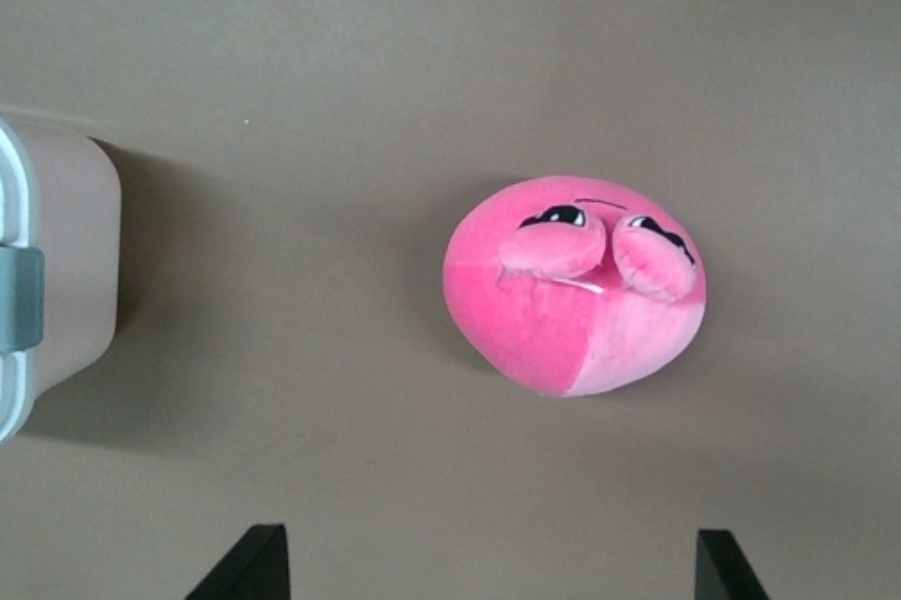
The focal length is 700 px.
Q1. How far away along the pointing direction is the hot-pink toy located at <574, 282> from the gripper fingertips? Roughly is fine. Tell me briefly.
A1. Close to 26 cm.

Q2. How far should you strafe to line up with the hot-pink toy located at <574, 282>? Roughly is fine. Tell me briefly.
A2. Should be 3 cm to the right.

